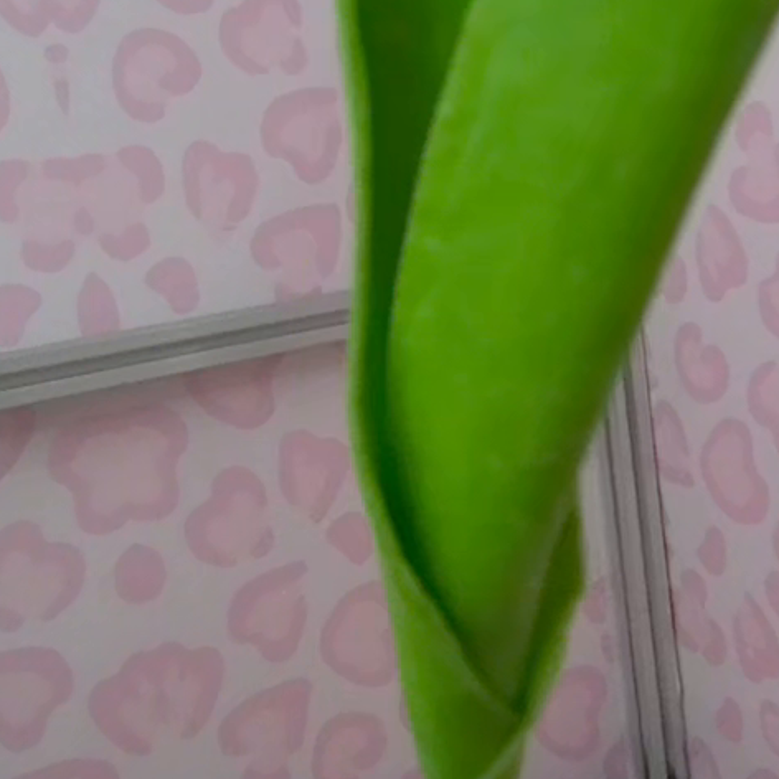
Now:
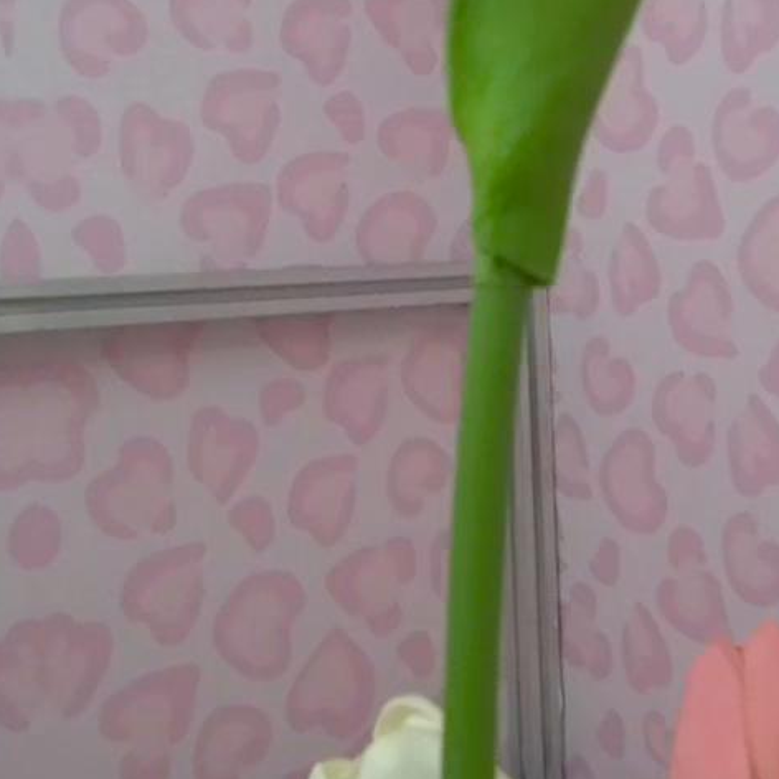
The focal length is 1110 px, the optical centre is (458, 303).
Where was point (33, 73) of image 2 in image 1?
[92, 127]
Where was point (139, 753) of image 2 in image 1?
[259, 766]
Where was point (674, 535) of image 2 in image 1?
[778, 528]
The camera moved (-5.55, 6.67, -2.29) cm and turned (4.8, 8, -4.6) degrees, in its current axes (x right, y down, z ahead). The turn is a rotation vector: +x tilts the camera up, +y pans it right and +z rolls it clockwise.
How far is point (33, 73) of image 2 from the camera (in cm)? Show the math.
Match in image 1: (92, 127)
Lens distortion: small, but non-square pixels can throw off triangulation
Estimated depth ≈ 70.0 cm
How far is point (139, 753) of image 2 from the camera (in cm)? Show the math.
Match in image 1: (259, 766)
Lens distortion: small, but non-square pixels can throw off triangulation
Estimated depth ≈ 73.7 cm
